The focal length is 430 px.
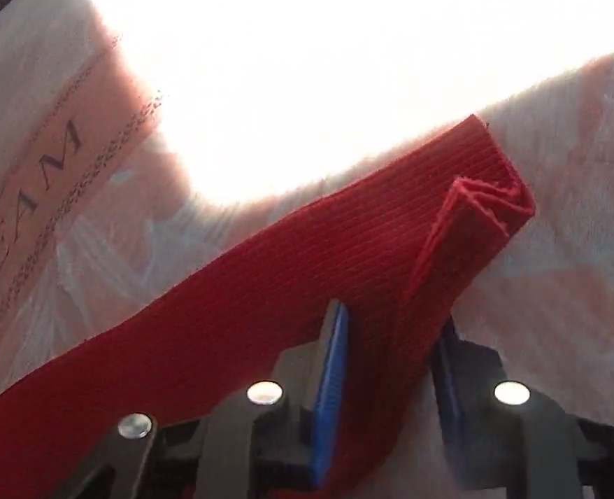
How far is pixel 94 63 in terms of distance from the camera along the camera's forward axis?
286mm

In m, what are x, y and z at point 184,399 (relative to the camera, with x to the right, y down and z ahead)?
(-0.047, 0.055, 0.149)

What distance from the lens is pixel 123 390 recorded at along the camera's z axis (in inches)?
6.33

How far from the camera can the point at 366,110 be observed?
16.1cm

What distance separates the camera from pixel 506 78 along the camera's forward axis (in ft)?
0.459

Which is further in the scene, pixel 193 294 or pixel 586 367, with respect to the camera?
pixel 193 294

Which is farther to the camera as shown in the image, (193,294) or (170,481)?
(193,294)

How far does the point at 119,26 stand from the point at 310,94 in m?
0.226

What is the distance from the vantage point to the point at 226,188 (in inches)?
6.98

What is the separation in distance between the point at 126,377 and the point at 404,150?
0.142 metres

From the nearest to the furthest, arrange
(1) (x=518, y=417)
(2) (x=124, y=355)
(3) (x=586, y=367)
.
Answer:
(1) (x=518, y=417), (3) (x=586, y=367), (2) (x=124, y=355)

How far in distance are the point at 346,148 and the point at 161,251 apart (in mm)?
91

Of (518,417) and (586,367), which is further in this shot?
(586,367)

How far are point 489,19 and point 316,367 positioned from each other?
15.6 centimetres

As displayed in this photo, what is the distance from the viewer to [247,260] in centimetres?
14.1

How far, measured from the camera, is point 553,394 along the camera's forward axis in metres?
0.102

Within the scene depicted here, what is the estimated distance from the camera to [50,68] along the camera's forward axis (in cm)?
33.4

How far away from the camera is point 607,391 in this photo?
0.095m

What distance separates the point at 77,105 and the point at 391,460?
0.299 m

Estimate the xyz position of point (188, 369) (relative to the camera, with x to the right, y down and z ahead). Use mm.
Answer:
(-44, 43, 149)

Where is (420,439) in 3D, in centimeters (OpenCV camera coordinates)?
(3.1, 5.7, 11.5)

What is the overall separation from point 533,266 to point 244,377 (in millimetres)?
99

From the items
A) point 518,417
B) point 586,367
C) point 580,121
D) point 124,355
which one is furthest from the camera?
point 124,355
